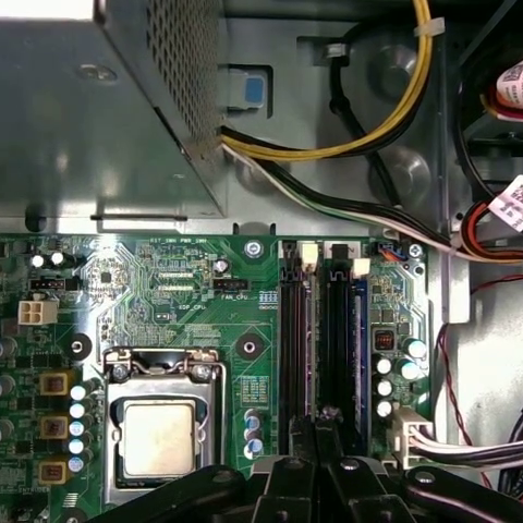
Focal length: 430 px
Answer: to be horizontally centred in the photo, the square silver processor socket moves right.
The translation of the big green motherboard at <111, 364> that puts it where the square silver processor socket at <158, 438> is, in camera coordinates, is 2 centimeters to the right, 3 centimeters down and 0 centimeters back.
